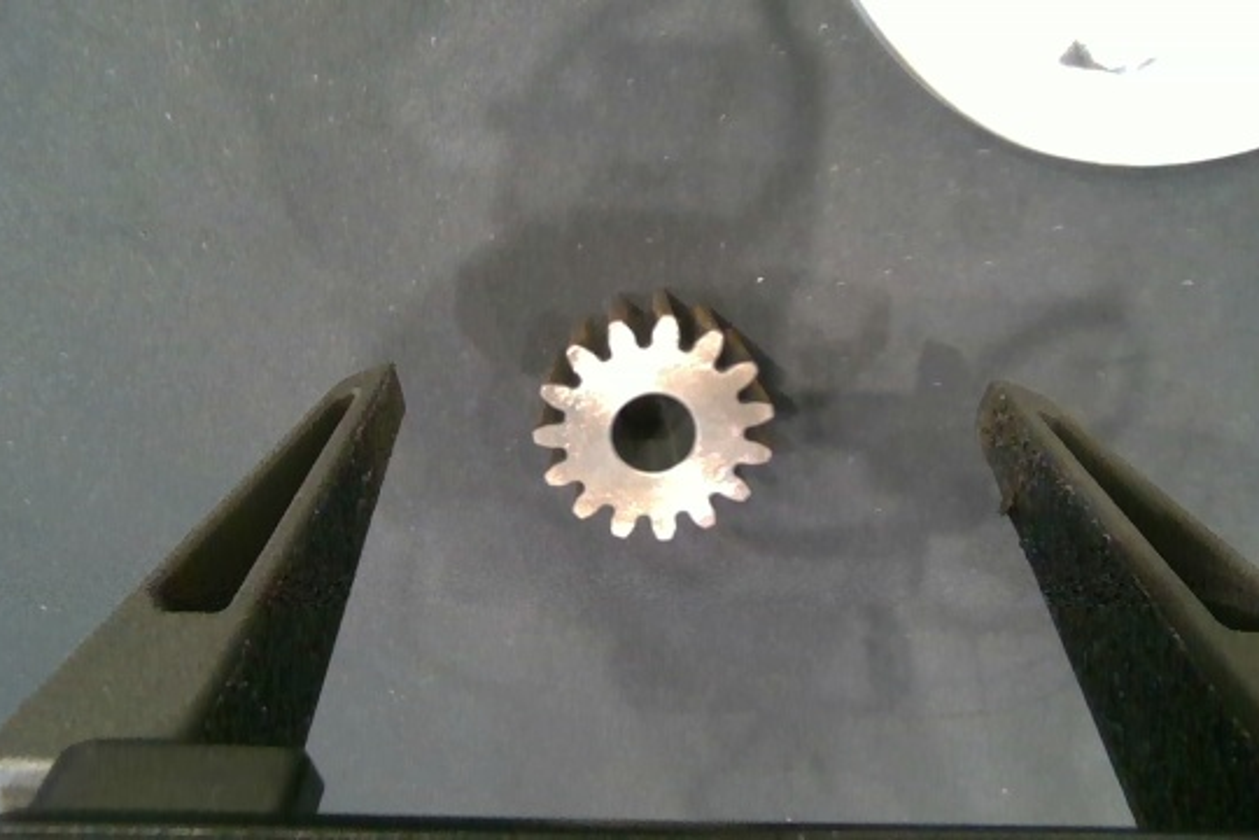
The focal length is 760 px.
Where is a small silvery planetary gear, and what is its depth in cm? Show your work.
Position in the image: (639, 463)
Opposite edges: (571, 484), (745, 348)
Apparent span = sqrt((745 - 571)^2 + (484 - 348)^2) = 221 px
Physical span: about 4.0 cm
Distance = focal length * physical span / apparent span = 760 * 4.0 / 221 = 13.8 cm
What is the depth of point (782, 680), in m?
0.18
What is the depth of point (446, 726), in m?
0.19
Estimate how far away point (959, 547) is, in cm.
17.3
